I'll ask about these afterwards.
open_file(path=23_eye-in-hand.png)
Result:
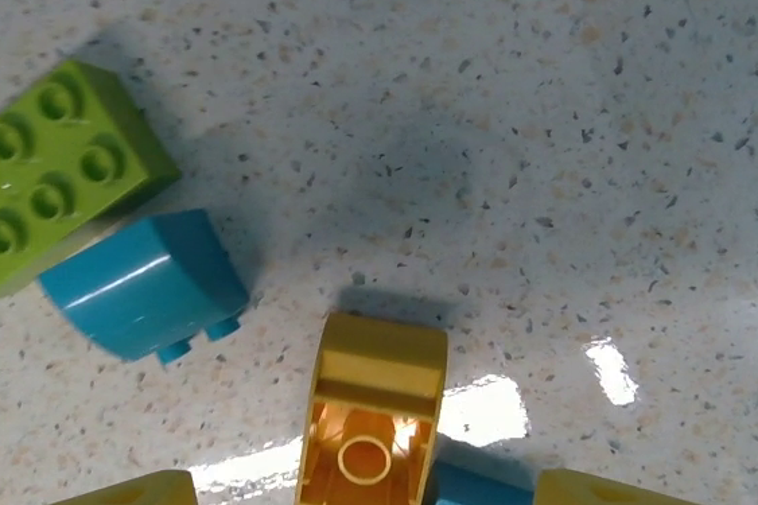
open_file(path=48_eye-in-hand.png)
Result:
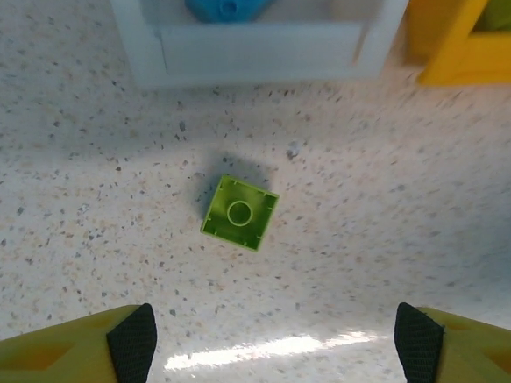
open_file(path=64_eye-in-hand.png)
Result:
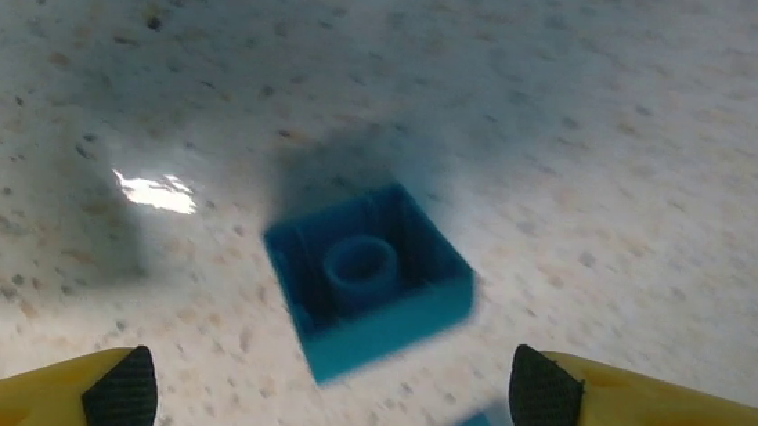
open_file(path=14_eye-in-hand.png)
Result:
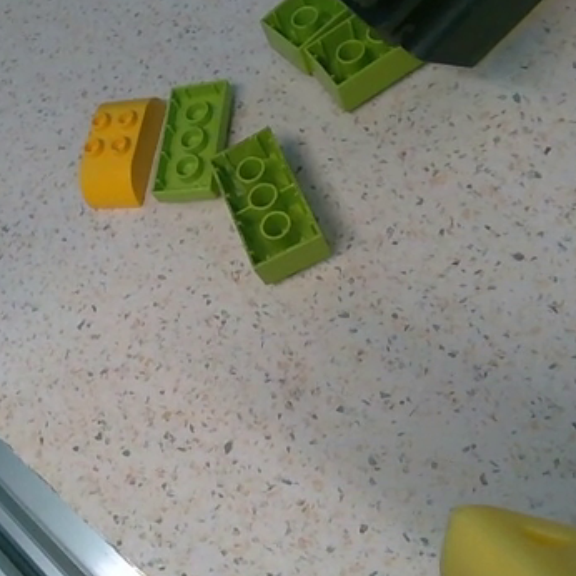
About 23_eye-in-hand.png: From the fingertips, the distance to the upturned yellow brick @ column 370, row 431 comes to 3.8 cm.
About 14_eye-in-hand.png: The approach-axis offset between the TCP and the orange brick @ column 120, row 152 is 25.6 cm.
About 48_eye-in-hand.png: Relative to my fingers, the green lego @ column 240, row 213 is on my left.
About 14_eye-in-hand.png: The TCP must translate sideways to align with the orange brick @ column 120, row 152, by 3.9 cm to the left.
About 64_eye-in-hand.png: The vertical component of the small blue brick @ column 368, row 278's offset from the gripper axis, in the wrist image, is 1.0 cm up.
